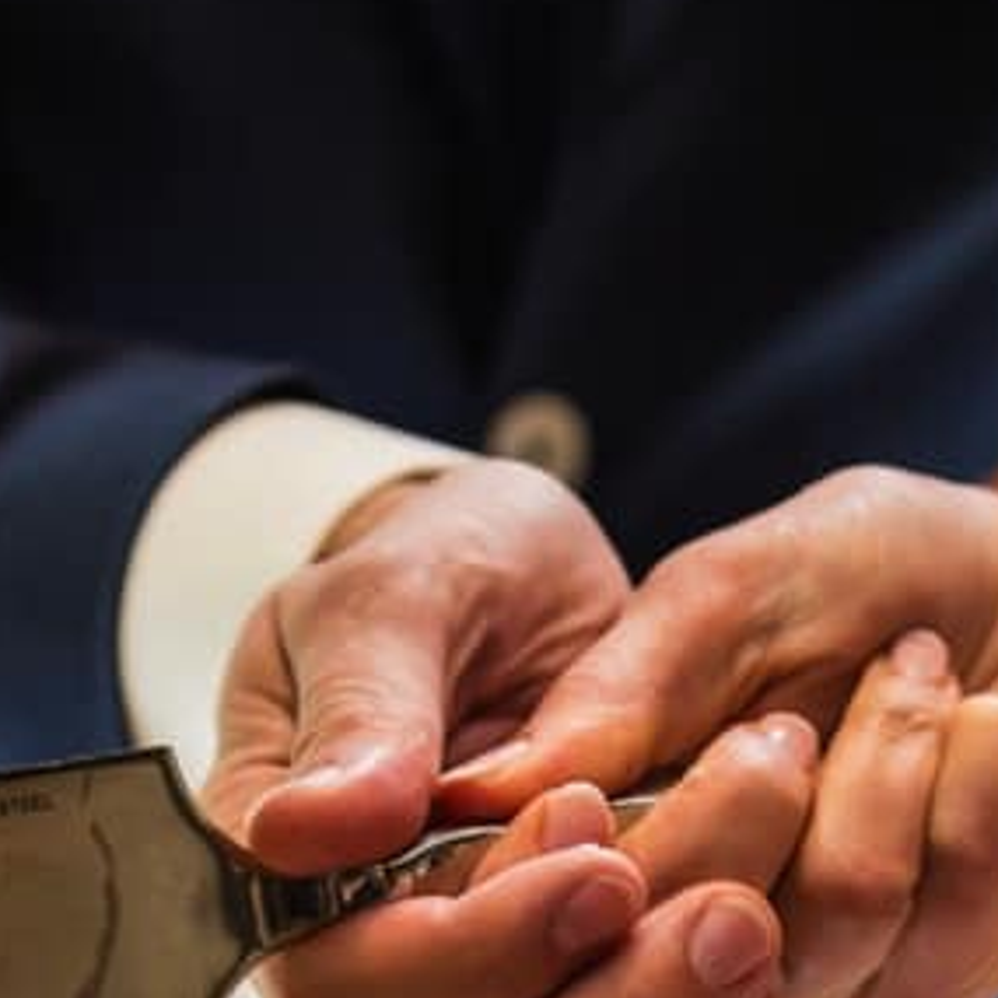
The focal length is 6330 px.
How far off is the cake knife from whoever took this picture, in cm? 79.2 cm.
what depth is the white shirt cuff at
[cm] 99.5 cm.
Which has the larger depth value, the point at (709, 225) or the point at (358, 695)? The point at (709, 225).
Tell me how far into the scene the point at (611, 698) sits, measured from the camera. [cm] 92.6 cm.
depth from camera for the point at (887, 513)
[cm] 98.0 cm.
